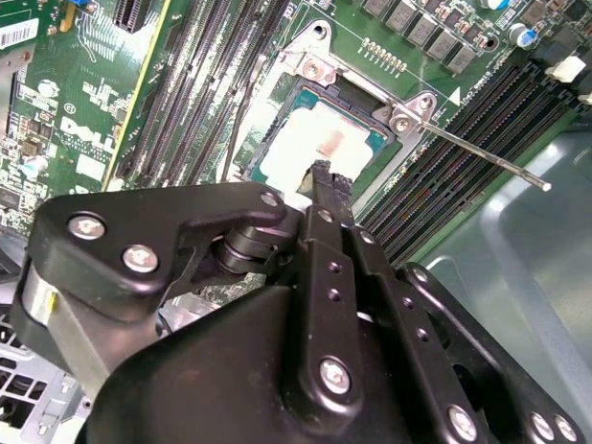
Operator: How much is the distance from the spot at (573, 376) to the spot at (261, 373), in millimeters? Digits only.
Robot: 124
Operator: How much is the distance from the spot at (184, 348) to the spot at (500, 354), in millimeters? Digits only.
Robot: 81
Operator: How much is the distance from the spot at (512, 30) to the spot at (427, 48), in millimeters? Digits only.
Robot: 34
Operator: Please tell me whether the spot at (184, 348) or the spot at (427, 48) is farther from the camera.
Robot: spot at (427, 48)
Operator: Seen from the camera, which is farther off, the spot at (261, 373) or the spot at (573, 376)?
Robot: spot at (573, 376)
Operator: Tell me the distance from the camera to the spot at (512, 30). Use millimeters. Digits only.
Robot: 148
